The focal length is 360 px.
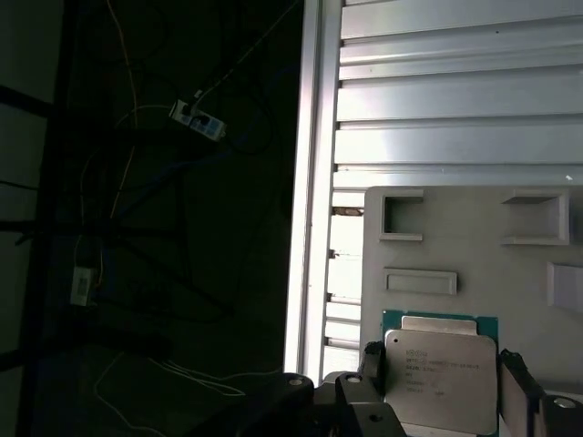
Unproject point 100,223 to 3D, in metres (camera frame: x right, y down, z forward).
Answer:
(-0.742, -0.008, 1.407)

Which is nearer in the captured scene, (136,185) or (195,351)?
(195,351)

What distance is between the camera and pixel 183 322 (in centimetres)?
125.4

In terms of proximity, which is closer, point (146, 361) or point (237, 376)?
point (237, 376)

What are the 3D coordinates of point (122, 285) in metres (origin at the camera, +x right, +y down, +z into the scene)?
(-0.631, 0.226, 1.353)

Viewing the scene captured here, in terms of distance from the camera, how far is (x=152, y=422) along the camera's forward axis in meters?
1.261

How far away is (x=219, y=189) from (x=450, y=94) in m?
1.027

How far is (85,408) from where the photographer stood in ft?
4.433

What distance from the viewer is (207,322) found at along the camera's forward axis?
4.020 ft

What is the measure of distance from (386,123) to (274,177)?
0.892 m

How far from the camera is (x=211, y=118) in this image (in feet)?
4.167

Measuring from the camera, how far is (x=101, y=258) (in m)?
1.394

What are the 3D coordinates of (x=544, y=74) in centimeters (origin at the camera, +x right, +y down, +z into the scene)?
(19.3, -11.5, 27.2)

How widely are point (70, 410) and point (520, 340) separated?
1.623 m

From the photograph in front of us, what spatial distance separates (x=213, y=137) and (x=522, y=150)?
111.4 cm

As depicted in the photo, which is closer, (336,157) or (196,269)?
(336,157)

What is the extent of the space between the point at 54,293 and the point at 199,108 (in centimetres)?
94.6

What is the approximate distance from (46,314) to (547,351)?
5.538 ft

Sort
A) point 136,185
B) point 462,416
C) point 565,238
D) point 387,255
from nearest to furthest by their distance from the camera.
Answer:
point 462,416, point 565,238, point 387,255, point 136,185

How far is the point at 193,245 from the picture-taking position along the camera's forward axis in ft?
4.160

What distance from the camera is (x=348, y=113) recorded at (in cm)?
31.3

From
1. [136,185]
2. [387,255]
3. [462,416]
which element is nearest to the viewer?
[462,416]

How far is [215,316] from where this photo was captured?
3.993 feet
